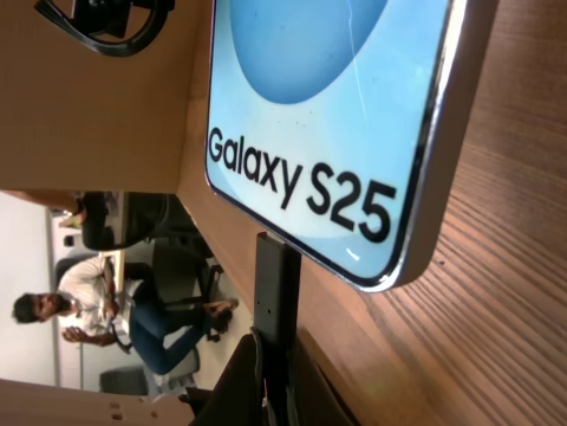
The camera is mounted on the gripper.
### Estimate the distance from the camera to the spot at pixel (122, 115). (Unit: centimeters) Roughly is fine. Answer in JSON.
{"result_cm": 67}

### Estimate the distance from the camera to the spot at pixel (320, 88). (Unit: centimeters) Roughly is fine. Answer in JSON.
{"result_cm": 7}

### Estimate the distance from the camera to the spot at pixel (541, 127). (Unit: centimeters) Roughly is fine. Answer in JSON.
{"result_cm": 22}

